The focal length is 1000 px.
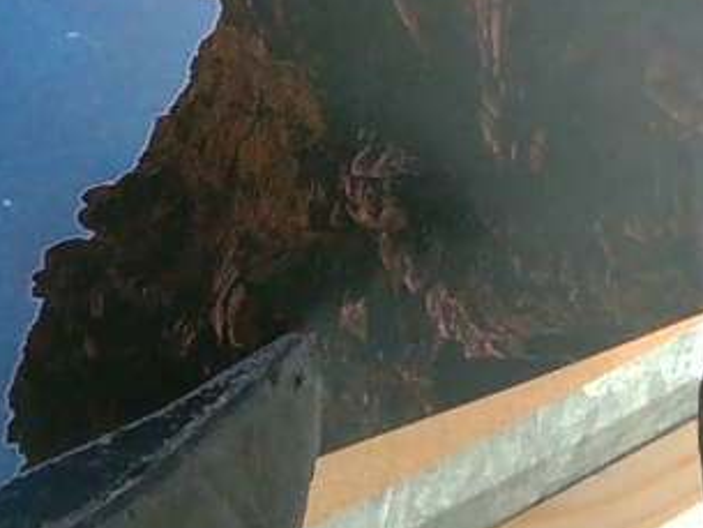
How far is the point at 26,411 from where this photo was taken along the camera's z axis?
0.466 feet

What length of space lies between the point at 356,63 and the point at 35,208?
0.045m

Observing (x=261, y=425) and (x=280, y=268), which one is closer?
(x=261, y=425)

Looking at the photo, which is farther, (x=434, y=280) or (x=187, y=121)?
(x=434, y=280)

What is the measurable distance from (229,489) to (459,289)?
6.1 cm

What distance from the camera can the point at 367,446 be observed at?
0.548ft

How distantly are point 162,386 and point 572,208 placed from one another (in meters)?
0.071

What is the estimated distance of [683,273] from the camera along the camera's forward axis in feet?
0.597

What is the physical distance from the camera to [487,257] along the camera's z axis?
162 millimetres

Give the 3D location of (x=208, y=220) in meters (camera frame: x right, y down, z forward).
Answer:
(-0.019, -0.006, 0.141)

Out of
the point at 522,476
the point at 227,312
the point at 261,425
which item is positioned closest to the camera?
the point at 261,425

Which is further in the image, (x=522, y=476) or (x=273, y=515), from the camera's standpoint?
(x=522, y=476)

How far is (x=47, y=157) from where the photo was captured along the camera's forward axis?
13.0 cm

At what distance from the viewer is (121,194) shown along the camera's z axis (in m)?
0.135

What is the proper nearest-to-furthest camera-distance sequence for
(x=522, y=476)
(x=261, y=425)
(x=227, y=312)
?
(x=261, y=425), (x=227, y=312), (x=522, y=476)

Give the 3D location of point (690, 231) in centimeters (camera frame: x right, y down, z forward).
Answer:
(6.3, -0.6, 17.8)

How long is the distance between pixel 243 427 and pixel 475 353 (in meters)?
0.061

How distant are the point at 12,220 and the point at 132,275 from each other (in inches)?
0.65

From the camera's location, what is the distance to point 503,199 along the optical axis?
0.522 feet

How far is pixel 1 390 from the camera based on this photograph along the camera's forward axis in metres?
0.139

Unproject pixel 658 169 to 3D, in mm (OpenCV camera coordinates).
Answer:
(54, -17, 170)

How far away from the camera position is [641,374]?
195mm
